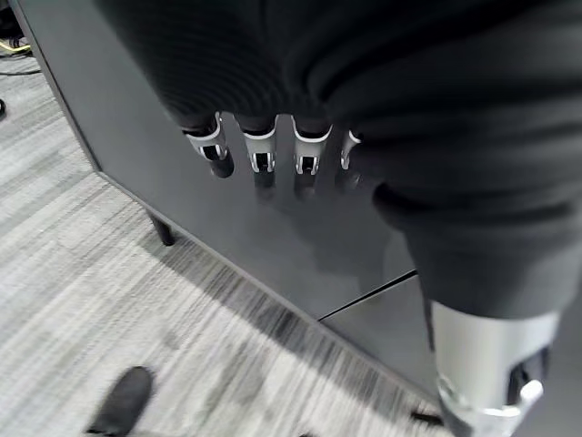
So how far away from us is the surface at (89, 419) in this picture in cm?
Roughly 51.5 cm.

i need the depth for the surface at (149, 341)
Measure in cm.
Roughly 59.1 cm.

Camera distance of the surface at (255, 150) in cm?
Roughly 15.7 cm.

